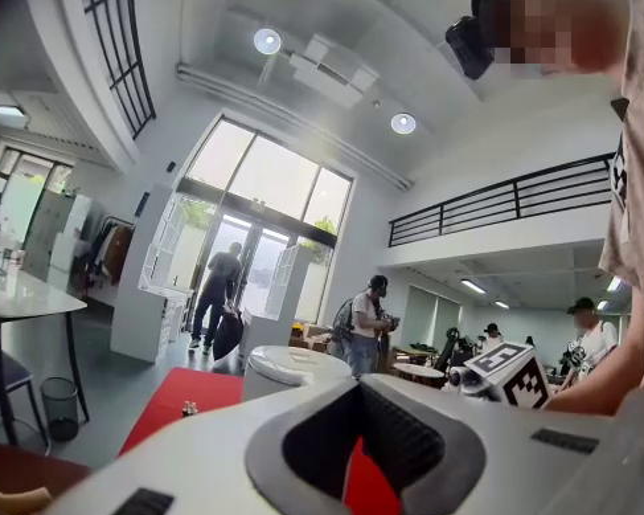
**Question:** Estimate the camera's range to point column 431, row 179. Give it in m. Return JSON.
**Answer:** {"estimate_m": 3.69}

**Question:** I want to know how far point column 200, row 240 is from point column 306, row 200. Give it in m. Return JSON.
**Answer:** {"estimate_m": 2.06}

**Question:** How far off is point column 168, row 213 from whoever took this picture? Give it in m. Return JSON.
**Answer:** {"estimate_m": 2.02}

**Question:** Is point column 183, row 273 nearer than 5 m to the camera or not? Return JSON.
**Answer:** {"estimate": true}

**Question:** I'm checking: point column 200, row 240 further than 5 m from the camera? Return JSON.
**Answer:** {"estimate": false}

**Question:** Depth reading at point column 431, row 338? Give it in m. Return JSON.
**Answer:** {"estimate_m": 4.70}

